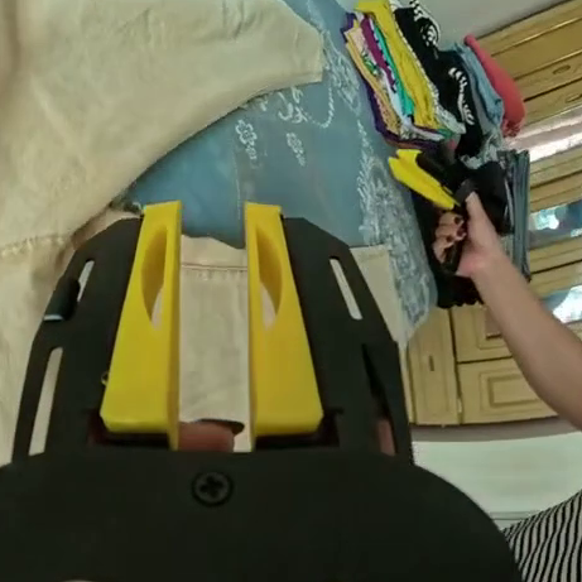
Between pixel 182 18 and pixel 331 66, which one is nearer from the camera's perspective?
pixel 182 18

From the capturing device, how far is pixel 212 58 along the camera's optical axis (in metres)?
0.404

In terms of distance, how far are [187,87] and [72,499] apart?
0.415m

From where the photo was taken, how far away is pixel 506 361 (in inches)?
72.71

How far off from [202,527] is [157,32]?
451mm

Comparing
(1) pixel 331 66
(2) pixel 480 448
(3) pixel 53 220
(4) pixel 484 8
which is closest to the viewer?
(3) pixel 53 220

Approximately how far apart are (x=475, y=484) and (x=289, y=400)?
2516 mm

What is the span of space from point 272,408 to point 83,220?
22.2 centimetres

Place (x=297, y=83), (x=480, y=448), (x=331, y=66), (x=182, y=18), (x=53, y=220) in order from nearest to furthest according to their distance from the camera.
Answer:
1. (x=53, y=220)
2. (x=182, y=18)
3. (x=297, y=83)
4. (x=331, y=66)
5. (x=480, y=448)

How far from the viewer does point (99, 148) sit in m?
0.239

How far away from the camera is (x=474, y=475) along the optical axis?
76.69 inches

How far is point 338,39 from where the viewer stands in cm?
89.6

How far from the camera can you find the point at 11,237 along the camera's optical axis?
18.4cm

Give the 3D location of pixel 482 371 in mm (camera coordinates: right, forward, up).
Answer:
(1114, 1939, -494)

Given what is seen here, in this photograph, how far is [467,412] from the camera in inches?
80.02

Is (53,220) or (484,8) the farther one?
(484,8)

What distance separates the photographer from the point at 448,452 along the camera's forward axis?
201.2cm

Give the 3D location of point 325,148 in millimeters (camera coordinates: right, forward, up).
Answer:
(73, 650, 269)

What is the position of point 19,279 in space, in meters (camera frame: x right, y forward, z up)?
(-0.180, 0.193, 0.000)

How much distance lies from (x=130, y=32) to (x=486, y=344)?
7.008 ft

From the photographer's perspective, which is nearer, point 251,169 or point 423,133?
point 251,169

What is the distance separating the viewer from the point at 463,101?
34.51 inches

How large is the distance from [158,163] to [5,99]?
0.167 m
